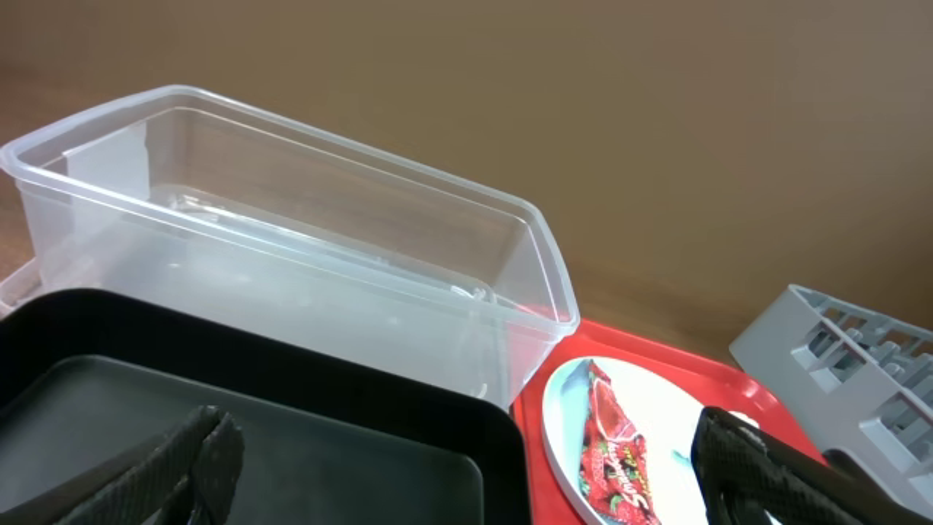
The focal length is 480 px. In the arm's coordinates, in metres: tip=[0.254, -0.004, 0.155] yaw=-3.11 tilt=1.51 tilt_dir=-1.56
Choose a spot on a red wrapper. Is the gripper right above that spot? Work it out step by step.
Red wrapper: pixel (614, 473)
Spot straight below the gripper: below the picture
Gap right in the picture ~ 0.162 m
Gap up in the picture ~ 0.136 m
Picture right, in the arm's axes = (cos(yaw), sin(yaw)) = (cos(-3.11), sin(-3.11)) = (-1.000, -0.032)
Picture up, in the arm's axes = (-sin(yaw), cos(yaw)) = (0.032, -1.000)
Move = gap right * picture right + gap up * picture up = 0.162 * (-1.000, -0.032) + 0.136 * (0.032, -1.000) = (-0.158, -0.141) m
New position = tip + move = (0.254, -0.004) + (-0.158, -0.141) = (0.096, -0.145) m
Length of the move = sqrt((-0.158)**2 + (-0.141)**2) = 0.212 m
Lined up (within 0.02 m)? 0.212 >= 0.02, so no
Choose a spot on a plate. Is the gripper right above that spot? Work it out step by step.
Plate: pixel (662, 409)
Spot straight below the gripper: below the picture
Gap right in the picture ~ 0.236 m
Gap up in the picture ~ 0.220 m
Picture right, in the arm's axes = (cos(yaw), sin(yaw)) = (cos(-3.11), sin(-3.11)) = (-1.000, -0.032)
Picture up, in the arm's axes = (-sin(yaw), cos(yaw)) = (0.032, -1.000)
Move = gap right * picture right + gap up * picture up = 0.236 * (-1.000, -0.032) + 0.220 * (0.032, -1.000) = (-0.229, -0.228) m
New position = tip + move = (0.254, -0.004) + (-0.229, -0.228) = (0.025, -0.232) m
Length of the move = sqrt((-0.229)**2 + (-0.228)**2) = 0.323 m
Lined up (within 0.02 m)? 0.323 >= 0.02, so no
